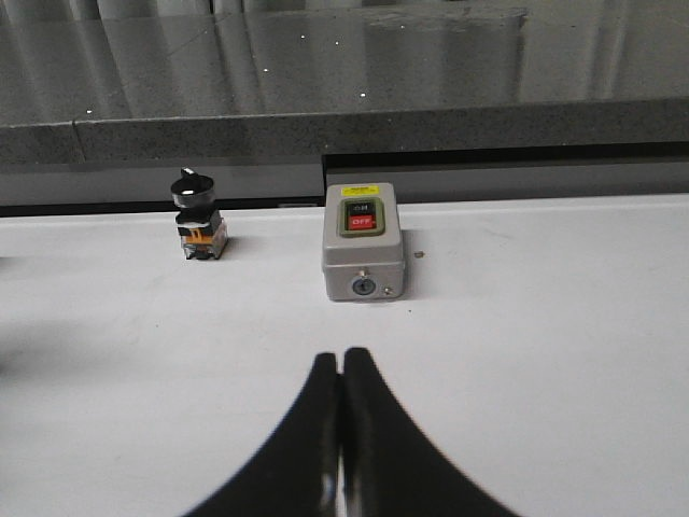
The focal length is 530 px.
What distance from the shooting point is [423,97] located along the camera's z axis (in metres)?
0.488

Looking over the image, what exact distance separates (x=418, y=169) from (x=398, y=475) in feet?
1.489

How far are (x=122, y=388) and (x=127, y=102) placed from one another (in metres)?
0.307

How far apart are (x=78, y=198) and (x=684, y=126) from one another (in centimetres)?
56.6

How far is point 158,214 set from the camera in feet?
1.740

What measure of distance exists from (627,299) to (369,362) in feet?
1.099

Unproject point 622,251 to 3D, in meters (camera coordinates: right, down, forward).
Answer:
(0.225, 0.004, 0.426)

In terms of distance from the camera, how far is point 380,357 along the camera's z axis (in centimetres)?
34.3

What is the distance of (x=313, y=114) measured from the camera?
0.468 m

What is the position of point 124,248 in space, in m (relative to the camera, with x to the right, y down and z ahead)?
(-0.195, 0.002, 0.481)

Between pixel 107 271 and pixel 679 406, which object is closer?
pixel 679 406

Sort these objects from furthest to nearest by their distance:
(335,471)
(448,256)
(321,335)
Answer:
1. (448,256)
2. (321,335)
3. (335,471)

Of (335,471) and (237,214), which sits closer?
(335,471)

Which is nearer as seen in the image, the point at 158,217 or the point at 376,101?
the point at 376,101

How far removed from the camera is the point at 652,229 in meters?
0.449

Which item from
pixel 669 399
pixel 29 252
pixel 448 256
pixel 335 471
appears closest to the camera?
pixel 335 471

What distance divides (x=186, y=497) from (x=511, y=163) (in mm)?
389

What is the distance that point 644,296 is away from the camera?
378 mm

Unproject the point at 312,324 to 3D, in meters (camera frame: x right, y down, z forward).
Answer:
(-0.020, 0.056, 0.376)

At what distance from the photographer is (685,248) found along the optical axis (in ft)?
1.395

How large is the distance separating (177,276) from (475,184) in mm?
287

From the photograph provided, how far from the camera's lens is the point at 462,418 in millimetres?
299

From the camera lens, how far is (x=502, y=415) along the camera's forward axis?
11.76 inches
